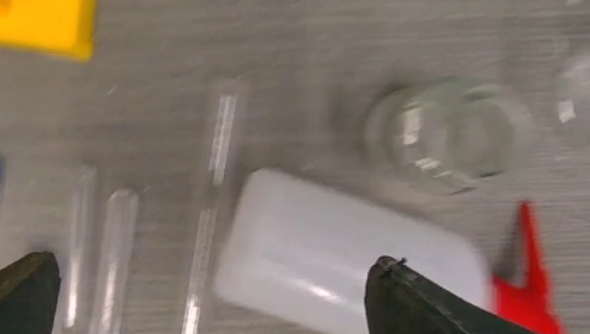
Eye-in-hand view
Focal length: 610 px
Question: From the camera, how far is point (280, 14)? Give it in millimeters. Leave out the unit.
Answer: 288

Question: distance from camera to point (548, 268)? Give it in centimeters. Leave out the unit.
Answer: 30.9

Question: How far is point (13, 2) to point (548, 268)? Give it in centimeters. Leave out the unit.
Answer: 28.0

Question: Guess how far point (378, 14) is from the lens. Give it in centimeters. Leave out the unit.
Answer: 29.3

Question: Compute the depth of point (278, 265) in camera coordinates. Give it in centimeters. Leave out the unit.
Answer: 23.9

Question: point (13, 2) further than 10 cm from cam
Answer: Yep

